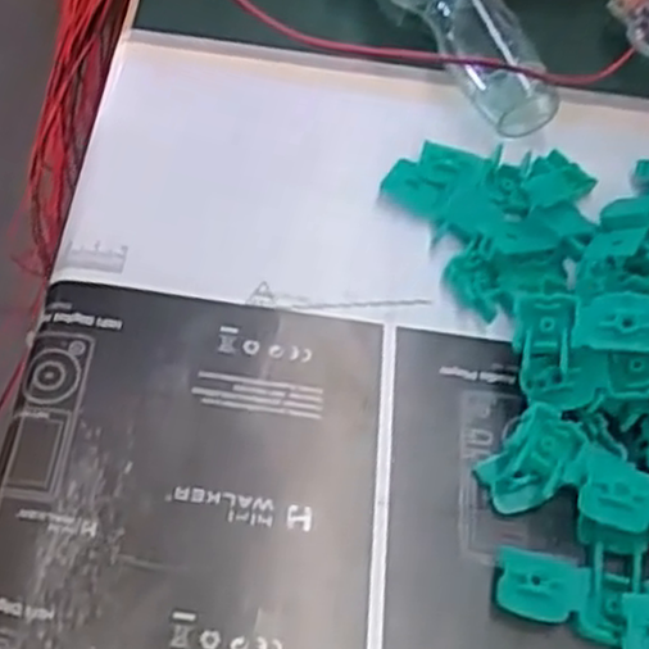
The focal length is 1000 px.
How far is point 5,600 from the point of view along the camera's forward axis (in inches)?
10.51

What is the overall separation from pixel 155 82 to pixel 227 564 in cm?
19.8

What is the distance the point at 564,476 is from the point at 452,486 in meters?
0.033

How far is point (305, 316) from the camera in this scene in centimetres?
32.8

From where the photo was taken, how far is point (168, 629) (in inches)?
10.61

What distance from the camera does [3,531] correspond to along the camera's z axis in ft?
0.912

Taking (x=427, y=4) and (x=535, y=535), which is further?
(x=427, y=4)

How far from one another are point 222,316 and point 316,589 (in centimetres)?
9.1

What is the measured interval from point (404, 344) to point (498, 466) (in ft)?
0.167

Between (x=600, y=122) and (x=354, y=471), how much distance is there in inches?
7.30

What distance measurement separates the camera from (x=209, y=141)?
392mm

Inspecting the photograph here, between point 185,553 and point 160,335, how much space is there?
70 millimetres

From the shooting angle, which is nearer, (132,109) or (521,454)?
(521,454)

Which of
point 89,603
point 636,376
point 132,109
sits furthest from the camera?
point 132,109

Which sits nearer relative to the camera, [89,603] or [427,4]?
[89,603]

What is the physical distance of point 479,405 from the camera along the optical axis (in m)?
0.316

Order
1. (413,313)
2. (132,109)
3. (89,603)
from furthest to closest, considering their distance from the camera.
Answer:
(132,109) → (413,313) → (89,603)

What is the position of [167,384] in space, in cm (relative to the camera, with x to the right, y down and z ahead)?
(-4.9, 1.8, 30.6)

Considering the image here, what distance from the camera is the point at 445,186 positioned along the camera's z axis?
1.164 ft

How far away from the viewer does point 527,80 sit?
0.357 m

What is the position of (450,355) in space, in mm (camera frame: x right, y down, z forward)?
(41, 10, 327)

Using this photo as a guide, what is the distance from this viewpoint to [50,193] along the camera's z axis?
2.043 feet

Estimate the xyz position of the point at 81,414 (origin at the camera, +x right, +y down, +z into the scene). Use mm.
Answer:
(-73, 27, 296)
